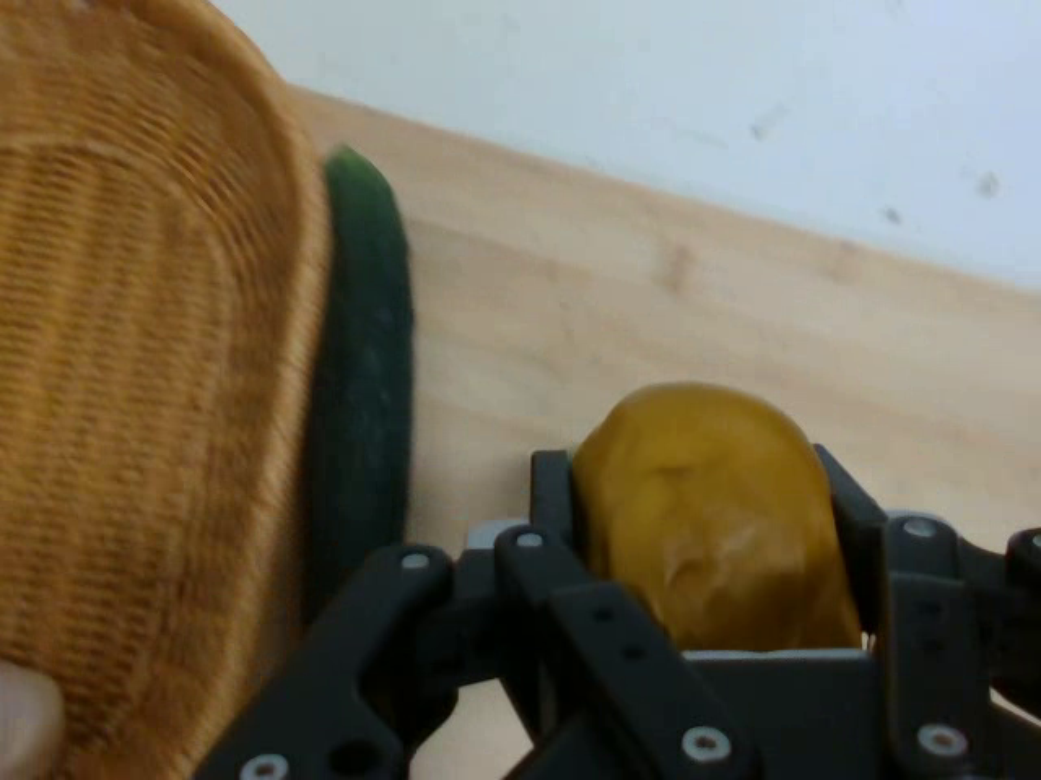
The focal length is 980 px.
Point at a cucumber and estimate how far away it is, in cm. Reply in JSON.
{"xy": [360, 423], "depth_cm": 33.3}
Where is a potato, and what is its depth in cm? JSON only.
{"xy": [708, 514], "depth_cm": 15.4}
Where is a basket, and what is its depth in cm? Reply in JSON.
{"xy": [130, 392], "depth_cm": 36.2}
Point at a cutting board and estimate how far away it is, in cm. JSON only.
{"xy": [653, 307], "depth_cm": 38.5}
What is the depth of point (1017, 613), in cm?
13.7
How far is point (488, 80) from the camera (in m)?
0.412
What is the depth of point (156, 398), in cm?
36.1
